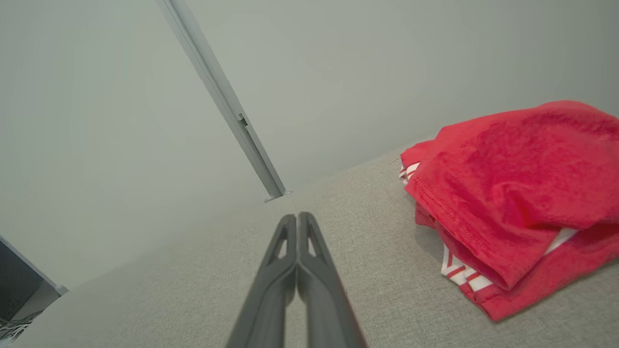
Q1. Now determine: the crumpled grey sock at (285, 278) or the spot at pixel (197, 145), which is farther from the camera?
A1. I can't see the crumpled grey sock here.

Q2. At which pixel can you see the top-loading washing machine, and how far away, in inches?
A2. No top-loading washing machine in view, so I can't say.

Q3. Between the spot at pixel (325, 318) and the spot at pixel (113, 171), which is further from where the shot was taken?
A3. the spot at pixel (113, 171)

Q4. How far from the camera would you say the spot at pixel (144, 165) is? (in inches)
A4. approx. 32.3 inches

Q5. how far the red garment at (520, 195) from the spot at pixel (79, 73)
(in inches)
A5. approx. 38.3 inches

